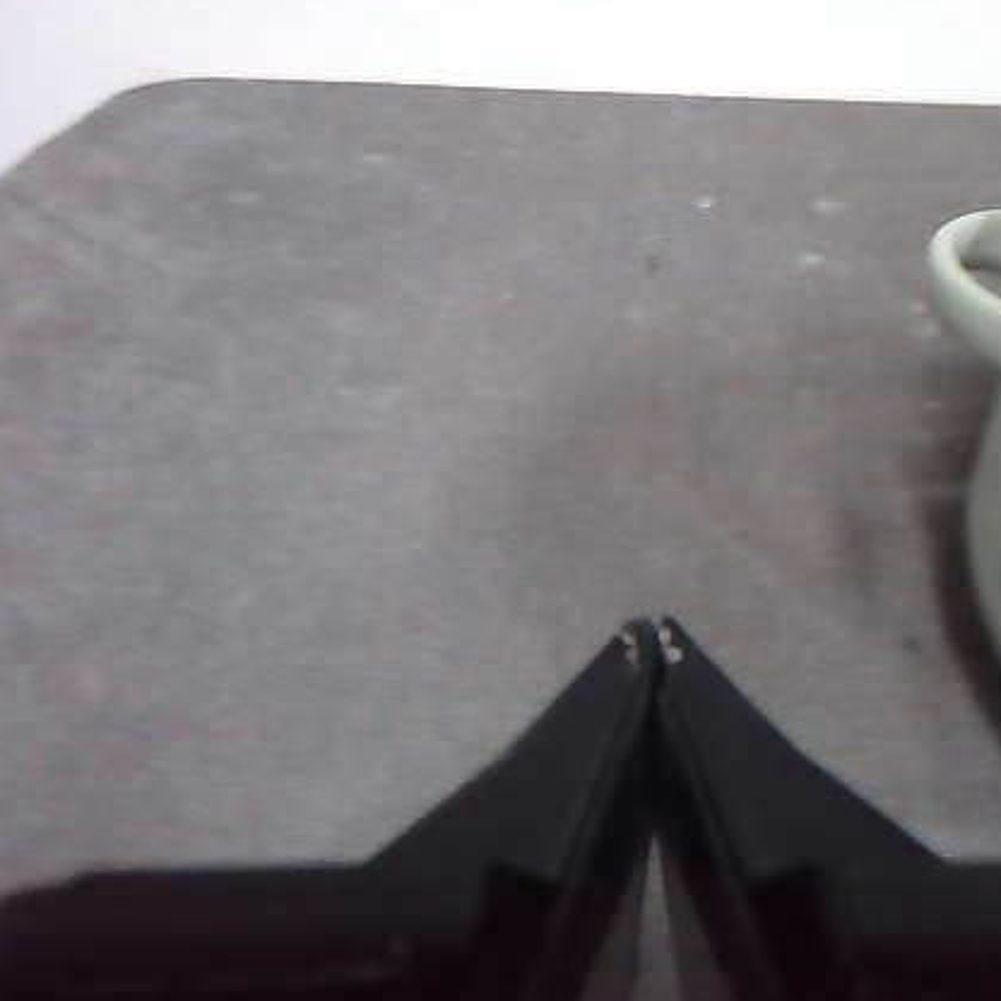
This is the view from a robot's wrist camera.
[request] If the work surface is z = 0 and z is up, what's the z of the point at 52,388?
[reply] 0 millimeters
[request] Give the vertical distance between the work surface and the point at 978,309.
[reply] 123 millimeters
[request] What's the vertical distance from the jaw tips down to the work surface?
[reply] 120 millimeters
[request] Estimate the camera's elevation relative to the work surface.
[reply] 215 millimeters
